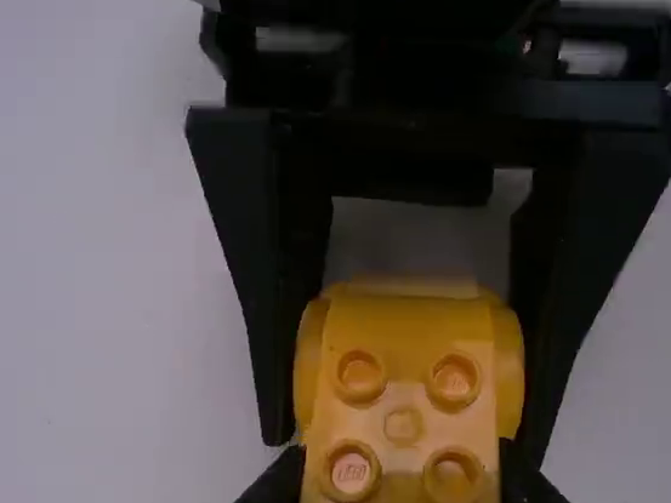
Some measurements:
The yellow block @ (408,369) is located 22mm from the end effector's fingertips.
